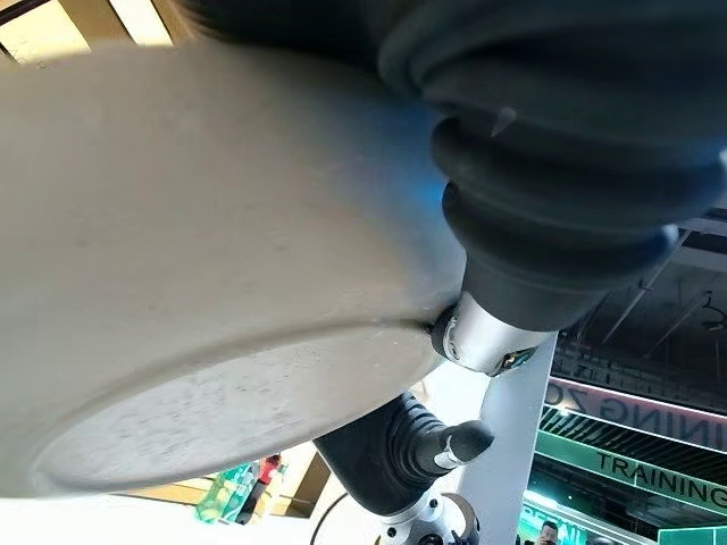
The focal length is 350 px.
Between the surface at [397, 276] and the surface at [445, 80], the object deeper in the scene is the surface at [397, 276].
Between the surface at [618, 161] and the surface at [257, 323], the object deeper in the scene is the surface at [257, 323].
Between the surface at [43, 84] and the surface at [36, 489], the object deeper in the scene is the surface at [36, 489].
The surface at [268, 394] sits 13.8 cm from the camera.
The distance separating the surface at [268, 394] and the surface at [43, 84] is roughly 11.0 cm.
